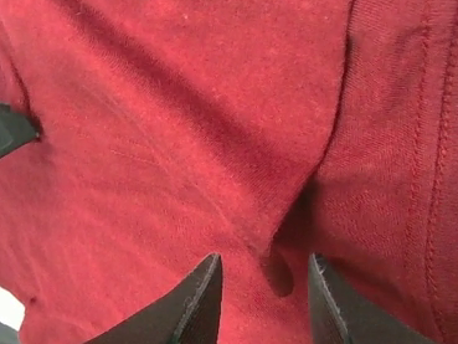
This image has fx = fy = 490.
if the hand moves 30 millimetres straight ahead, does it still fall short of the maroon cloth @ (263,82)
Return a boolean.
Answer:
true
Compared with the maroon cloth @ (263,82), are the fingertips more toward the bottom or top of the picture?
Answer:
bottom
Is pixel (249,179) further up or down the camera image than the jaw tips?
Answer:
up
